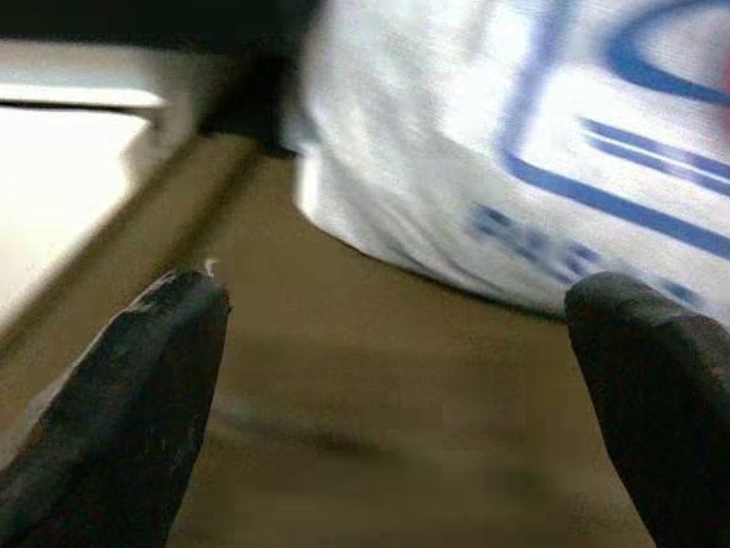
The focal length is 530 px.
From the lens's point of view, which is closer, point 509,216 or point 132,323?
point 132,323

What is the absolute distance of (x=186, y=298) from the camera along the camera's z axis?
81mm

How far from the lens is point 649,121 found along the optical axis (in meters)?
0.14

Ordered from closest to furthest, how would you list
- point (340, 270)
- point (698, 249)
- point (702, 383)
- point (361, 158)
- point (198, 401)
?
point (702, 383) < point (198, 401) < point (698, 249) < point (361, 158) < point (340, 270)

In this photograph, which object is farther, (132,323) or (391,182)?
(391,182)

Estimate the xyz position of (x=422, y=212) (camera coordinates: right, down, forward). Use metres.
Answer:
(0.019, -0.020, 0.176)

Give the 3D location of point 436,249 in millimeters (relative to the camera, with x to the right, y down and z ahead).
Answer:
(25, -9, 184)

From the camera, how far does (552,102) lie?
0.15 meters

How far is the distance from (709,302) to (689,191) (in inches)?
1.43

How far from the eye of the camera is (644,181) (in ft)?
0.49

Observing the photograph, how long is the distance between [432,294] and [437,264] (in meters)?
0.01

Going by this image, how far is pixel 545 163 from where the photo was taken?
156 millimetres

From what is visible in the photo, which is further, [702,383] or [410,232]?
[410,232]

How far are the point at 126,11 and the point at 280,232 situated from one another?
98 millimetres

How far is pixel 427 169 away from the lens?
167 millimetres

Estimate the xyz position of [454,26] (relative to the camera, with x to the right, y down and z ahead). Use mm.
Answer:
(25, -70, 149)

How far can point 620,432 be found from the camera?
0.08 m

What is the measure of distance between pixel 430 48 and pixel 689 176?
0.08 metres

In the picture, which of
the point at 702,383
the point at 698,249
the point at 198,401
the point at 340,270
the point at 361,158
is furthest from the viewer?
the point at 340,270

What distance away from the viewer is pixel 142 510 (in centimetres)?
6.7

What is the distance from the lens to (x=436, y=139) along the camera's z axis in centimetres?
16.0

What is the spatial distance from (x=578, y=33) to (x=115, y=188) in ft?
0.61

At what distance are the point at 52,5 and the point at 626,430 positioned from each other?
8.51 inches
